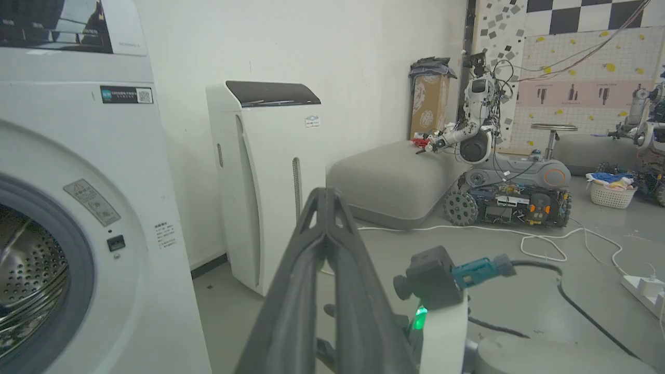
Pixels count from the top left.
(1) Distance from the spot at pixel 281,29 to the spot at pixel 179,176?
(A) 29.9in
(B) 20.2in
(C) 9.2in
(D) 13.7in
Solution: (A) 29.9in
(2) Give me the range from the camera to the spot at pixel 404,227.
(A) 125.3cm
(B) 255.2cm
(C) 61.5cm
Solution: (A) 125.3cm
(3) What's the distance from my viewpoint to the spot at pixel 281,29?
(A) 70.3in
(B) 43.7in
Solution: (B) 43.7in
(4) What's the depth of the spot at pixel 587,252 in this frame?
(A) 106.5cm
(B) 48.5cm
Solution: (A) 106.5cm
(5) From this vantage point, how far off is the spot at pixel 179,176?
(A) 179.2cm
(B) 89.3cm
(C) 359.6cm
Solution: (B) 89.3cm
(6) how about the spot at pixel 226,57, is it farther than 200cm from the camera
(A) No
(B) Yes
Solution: (A) No
